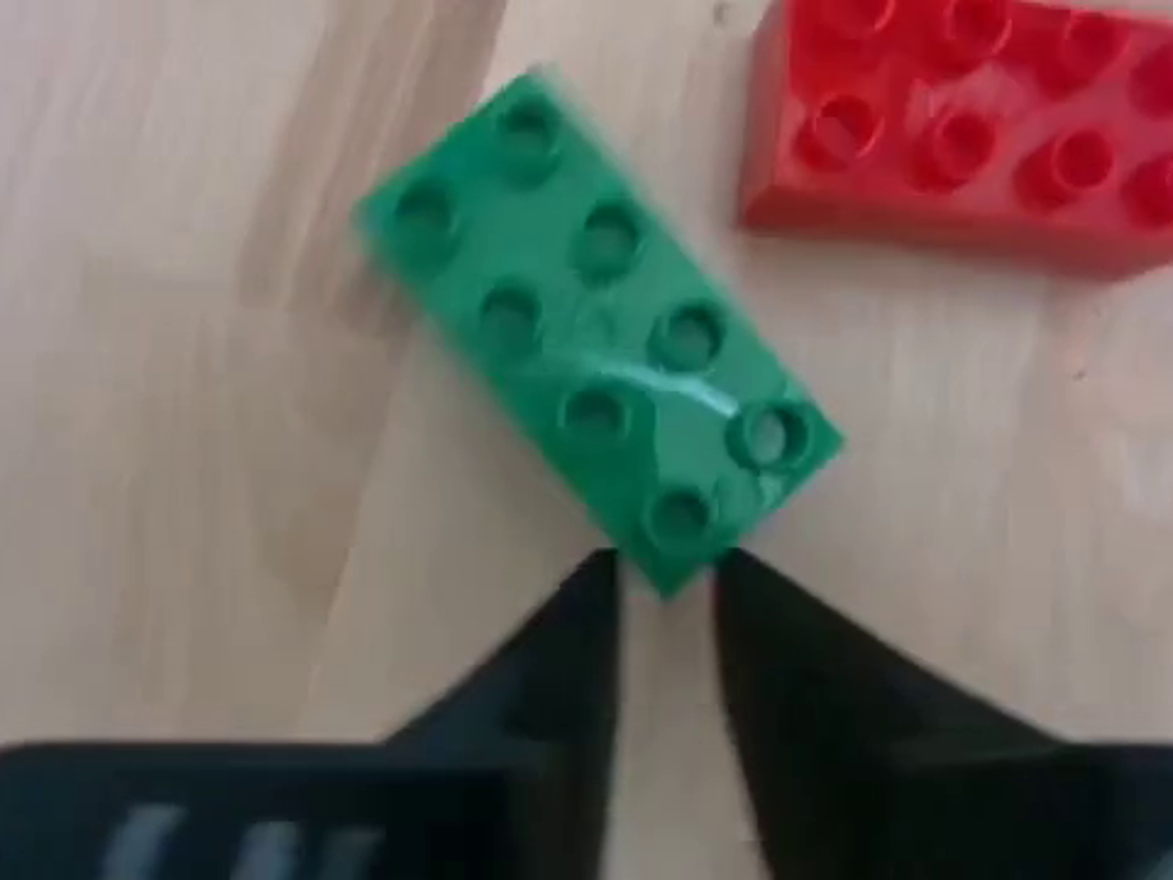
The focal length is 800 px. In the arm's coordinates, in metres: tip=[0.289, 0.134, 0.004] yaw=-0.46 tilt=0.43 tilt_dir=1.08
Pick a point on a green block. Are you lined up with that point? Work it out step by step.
Green block: pixel (643, 387)
Where the gripper would land: (663, 579)
Gap right in the image: about -0.003 m
Gap up in the image: about 0.025 m
Image right, in the arm's axes = (cos(yaw), sin(yaw)) = (cos(-0.46), sin(-0.46)) = (0.896, -0.444)
Image up, in the arm's axes = (-sin(yaw), cos(yaw)) = (0.444, 0.896)
Move = gap right * image right + gap up * image up = -0.003 * (0.896, -0.444) + 0.025 * (0.444, 0.896) = (0.008, 0.024) m
Target = tip + move = (0.289, 0.134) + (0.008, 0.024) = (0.297, 0.158) m
Length of the move = sqrt(0.008^2 + 0.024^2) = 0.025 m
Lined up (within 0.02 m)? 0.025 >= 0.02, so no
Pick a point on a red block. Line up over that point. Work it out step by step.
Red block: pixel (1003, 125)
Where the gripper would land: (663, 579)
Gap right in the image: about 0.046 m
Gap up in the image: about 0.062 m
Image right, in the arm's axes = (cos(yaw), sin(yaw)) = (cos(-0.46), sin(-0.46)) = (0.896, -0.444)
Image up, in the arm's axes = (-sin(yaw), cos(yaw)) = (0.444, 0.896)
Move = gap right * image right + gap up * image up = 0.046 * (0.896, -0.444) + 0.062 * (0.444, 0.896) = (0.069, 0.035) m
Target = tip + move = (0.289, 0.134) + (0.069, 0.035) = (0.358, 0.169) m
Length of the move = sqrt(0.069^2 + 0.035^2) = 0.077 m
Lined up to begin with (within 0.02 m)? 0.077 >= 0.02, so no
